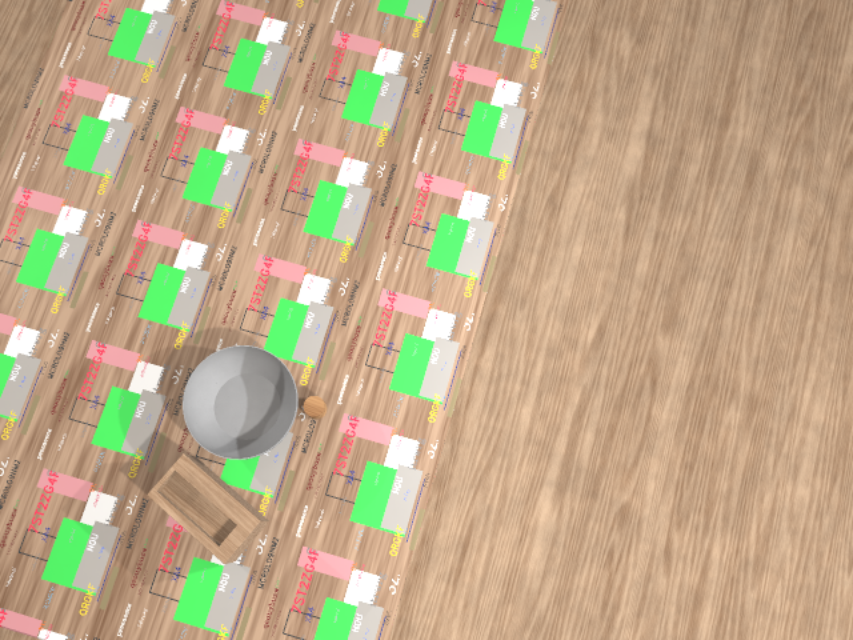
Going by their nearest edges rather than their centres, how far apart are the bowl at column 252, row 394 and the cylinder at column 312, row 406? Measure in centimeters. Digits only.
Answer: 0.9
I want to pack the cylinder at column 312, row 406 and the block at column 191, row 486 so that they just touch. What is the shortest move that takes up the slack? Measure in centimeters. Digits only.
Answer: 13.0
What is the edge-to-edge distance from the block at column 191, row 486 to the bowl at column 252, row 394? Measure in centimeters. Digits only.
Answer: 1.9
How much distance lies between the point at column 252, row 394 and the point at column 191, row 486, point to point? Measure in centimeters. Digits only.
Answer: 13.9
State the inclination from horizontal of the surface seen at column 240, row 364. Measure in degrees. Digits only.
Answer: 45
